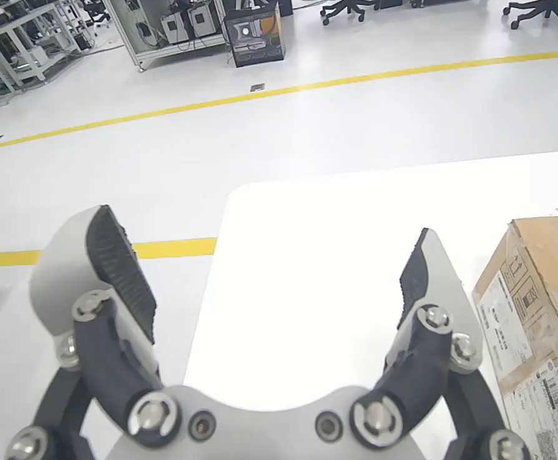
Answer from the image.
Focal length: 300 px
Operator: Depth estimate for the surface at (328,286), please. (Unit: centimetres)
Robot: The surface at (328,286) sits about 44.5 centimetres away.
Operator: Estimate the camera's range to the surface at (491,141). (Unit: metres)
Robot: Looks like 1.385 metres.
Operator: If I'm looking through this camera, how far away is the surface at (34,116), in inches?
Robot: Close to 98.0 inches.
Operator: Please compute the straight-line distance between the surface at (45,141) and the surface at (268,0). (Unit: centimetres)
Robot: About 216.8 centimetres.
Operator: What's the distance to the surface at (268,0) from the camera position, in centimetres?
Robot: 243.5 centimetres.
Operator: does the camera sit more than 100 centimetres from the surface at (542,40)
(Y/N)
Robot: Y
